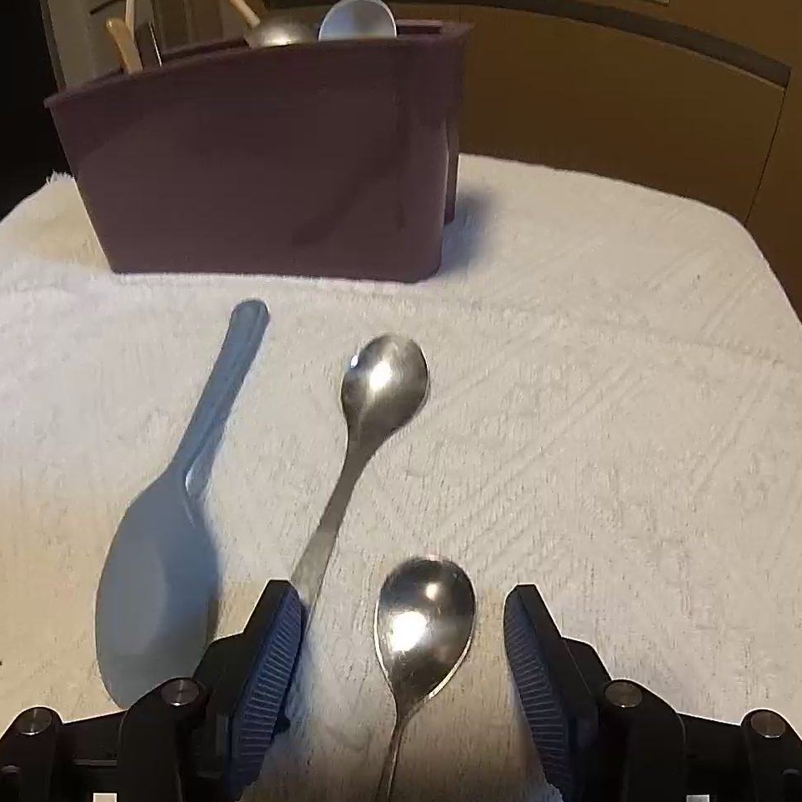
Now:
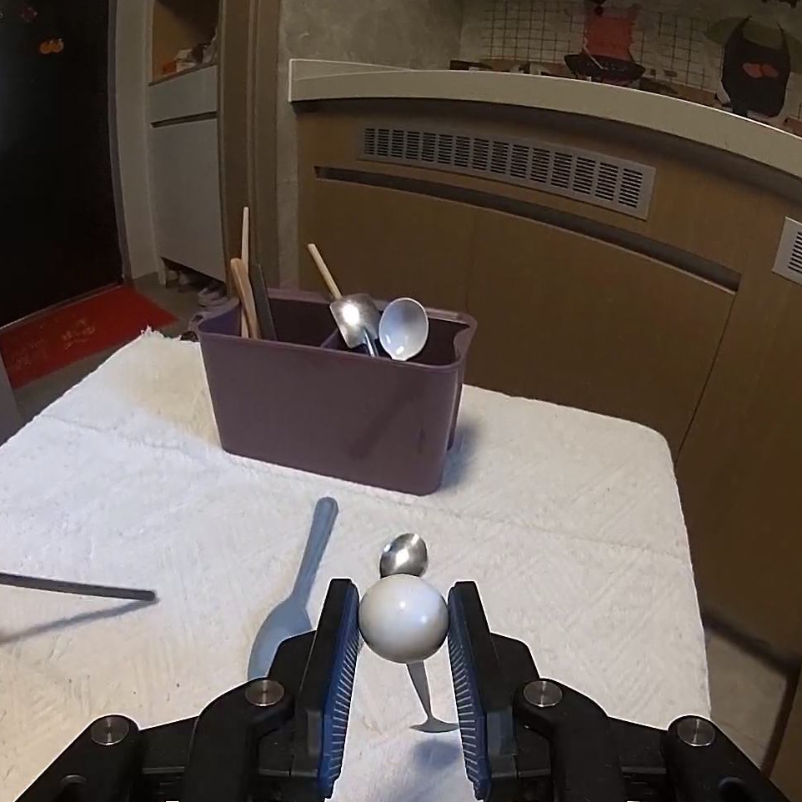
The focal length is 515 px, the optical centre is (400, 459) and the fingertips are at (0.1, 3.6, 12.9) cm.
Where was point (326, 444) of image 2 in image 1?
[256, 233]
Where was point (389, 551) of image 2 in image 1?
[357, 370]
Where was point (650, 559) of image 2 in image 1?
[787, 378]
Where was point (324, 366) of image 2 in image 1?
[232, 88]
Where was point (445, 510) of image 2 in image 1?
[452, 300]
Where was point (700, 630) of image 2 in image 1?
out of view
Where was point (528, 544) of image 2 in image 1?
[602, 348]
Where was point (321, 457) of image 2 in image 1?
[248, 251]
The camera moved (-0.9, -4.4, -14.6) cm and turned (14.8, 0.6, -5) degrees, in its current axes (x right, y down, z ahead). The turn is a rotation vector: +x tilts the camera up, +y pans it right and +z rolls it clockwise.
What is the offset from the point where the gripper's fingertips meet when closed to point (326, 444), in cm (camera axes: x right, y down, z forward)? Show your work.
Match in image 1: (256, 233)
Lens distortion: too large to triangulate
Depth ≈ 36.0 cm
Right of the camera = (x − centre x) × depth ÷ focal length = (326 − 400) × 36.0 ÷ 515 = -5.2 cm
Down from the camera = (y − centre y) × depth ÷ focal length = (444 − 459) × 36.0 ÷ 515 = -1.0 cm
From the fingertips = (right, down, depth) − fingertips = (-5.2, -1.0, 36.0) − (0.1, 3.6, 12.9) = (-5.3, -4.6, 23.1) cm
Between the fingers? no
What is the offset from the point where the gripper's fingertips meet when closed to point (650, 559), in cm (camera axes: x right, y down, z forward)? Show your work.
Match in image 1: (787, 378)
Lens distortion: too large to triangulate
Depth ≈ 32.3 cm
Right of the camera ≈ 17.4 cm
Down from the camera ≈ 6.9 cm
From the fingertips = (right, down, depth) − fingertips = (17.4, 6.9, 32.3) − (0.1, 3.6, 12.9) = (17.3, 3.3, 19.4) cm
Between the fingers? no
